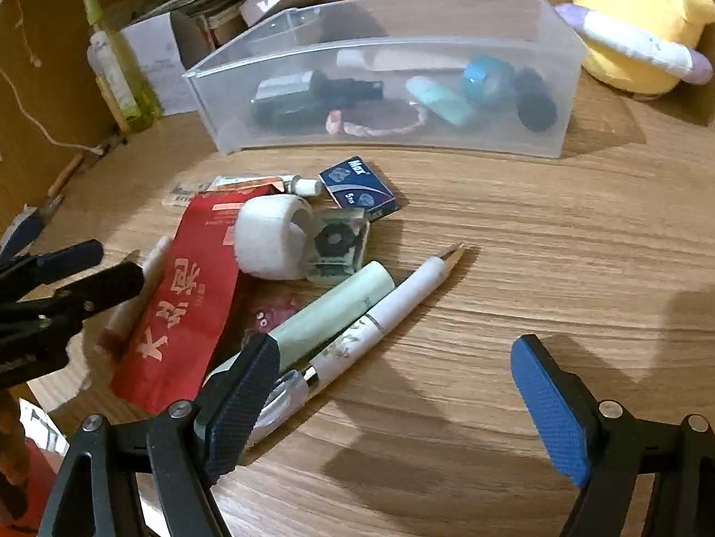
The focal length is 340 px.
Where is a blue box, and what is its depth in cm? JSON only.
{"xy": [360, 187], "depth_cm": 18.3}
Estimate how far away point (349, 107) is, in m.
0.196
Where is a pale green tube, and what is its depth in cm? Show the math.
Position in the image: (339, 308)
Edges: (318, 298), (341, 331)
Span in pixels = sqrt((341 - 318)**2 + (331 - 298)**2) = 40 px
True span ~ 1.6 cm
Distance from the camera = focal length * true span / span in pixels = 340 * 1.6 / 40 = 13.6 cm
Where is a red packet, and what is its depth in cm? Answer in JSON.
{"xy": [186, 298], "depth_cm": 13.9}
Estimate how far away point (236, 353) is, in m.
0.130
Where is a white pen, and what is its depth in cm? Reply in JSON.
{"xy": [394, 308], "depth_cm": 13.1}
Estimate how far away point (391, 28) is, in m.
0.278
